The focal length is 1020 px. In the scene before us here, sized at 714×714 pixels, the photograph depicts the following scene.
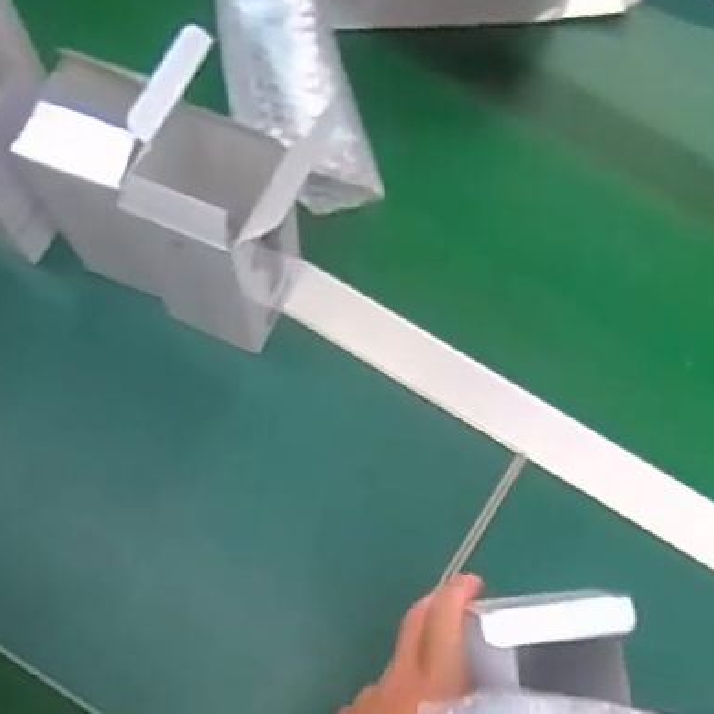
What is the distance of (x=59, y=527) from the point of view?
0.854 m

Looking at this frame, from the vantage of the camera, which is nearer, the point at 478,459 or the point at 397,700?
the point at 397,700

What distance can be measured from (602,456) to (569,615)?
270 mm

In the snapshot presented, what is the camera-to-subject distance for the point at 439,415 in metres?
0.704

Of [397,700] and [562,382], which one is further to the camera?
[562,382]

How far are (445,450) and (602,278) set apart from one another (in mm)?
176

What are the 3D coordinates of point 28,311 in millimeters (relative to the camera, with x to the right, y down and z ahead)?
(-257, -35, 809)

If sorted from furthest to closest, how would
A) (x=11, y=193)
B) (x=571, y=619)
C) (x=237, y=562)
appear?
1. (x=237, y=562)
2. (x=11, y=193)
3. (x=571, y=619)

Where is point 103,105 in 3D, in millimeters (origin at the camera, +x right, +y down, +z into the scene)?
(-149, -146, 620)

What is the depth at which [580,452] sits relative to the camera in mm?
698

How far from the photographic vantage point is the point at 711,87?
806 mm

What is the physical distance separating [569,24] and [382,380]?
325 mm

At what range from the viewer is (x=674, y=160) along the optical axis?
0.743 meters

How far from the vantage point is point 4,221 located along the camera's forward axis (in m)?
0.700

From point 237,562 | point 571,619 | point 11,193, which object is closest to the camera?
point 571,619

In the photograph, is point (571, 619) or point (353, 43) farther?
point (353, 43)

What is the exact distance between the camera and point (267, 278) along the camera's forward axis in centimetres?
66.5

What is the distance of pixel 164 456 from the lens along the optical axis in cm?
78.0

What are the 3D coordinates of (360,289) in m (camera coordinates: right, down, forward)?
(0.003, -0.049, 0.770)

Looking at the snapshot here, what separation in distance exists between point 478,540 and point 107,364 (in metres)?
0.312

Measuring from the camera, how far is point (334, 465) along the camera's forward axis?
2.372 feet

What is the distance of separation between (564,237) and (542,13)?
0.596ft

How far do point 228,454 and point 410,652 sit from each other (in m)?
0.308
